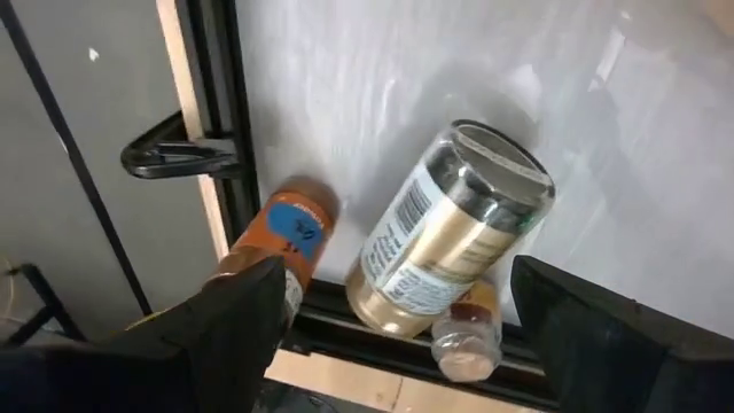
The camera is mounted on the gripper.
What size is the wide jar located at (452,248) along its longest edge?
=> 11.8 cm
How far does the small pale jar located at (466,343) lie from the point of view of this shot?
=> 20.8 cm
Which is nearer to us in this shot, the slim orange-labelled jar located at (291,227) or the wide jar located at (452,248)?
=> The wide jar
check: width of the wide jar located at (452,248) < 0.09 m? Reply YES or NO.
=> YES
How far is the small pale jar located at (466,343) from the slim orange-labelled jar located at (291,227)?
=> 11.6 cm
